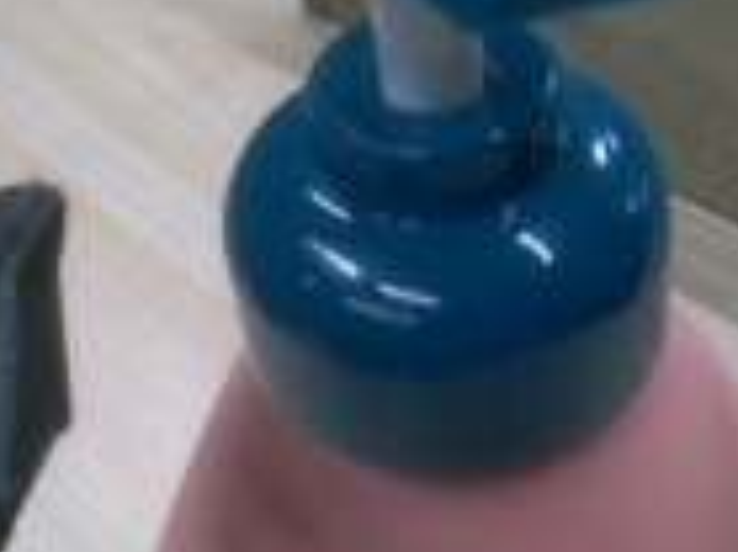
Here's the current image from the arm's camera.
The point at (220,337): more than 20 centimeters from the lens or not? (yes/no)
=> yes
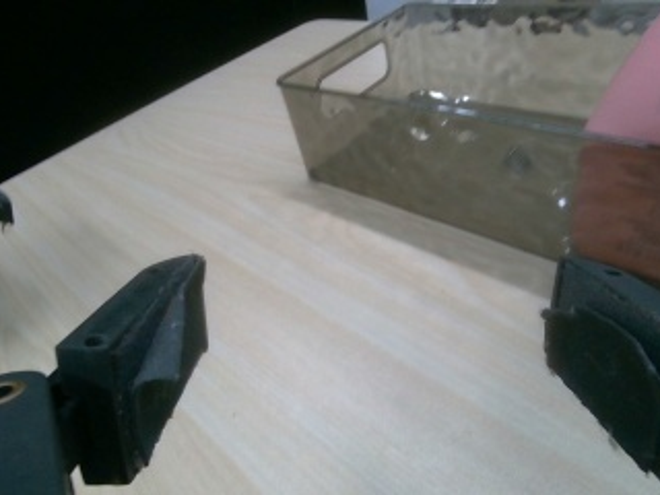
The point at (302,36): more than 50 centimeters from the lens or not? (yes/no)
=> yes
